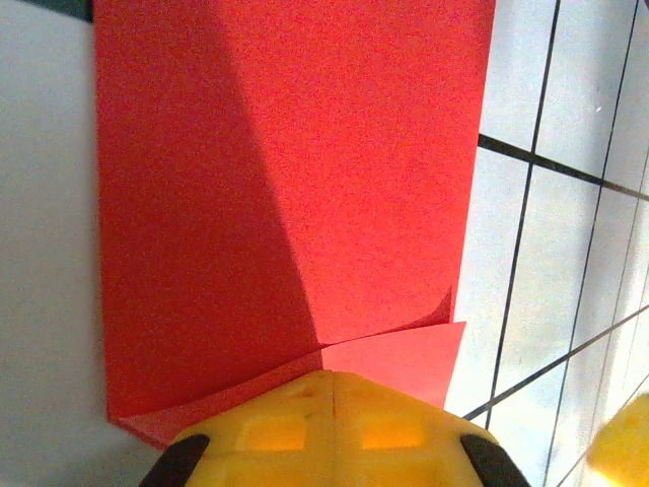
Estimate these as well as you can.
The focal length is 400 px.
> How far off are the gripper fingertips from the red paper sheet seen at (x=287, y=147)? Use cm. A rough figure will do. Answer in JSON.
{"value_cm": 6}
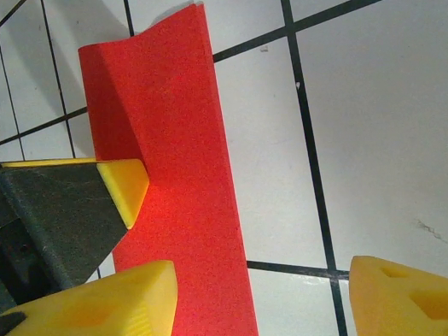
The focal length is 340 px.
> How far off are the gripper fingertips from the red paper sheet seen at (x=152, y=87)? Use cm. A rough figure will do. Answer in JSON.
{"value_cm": 13}
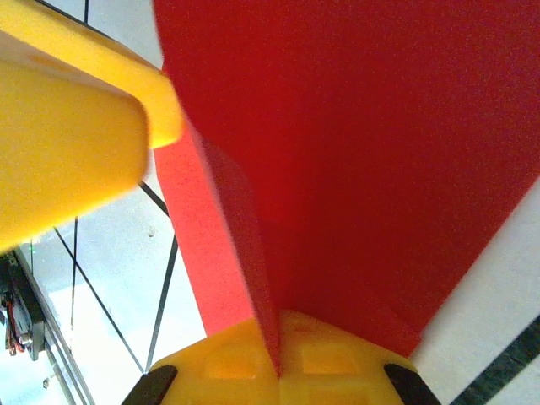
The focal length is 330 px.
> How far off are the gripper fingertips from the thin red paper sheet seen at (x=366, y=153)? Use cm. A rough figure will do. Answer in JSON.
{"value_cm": 5}
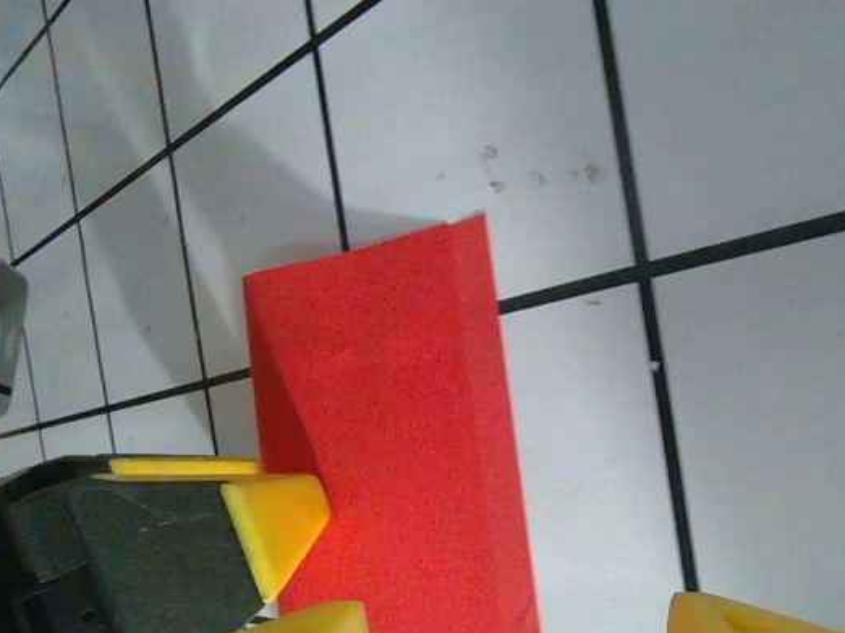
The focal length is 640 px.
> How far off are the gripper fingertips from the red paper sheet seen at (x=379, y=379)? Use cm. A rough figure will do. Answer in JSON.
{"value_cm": 12}
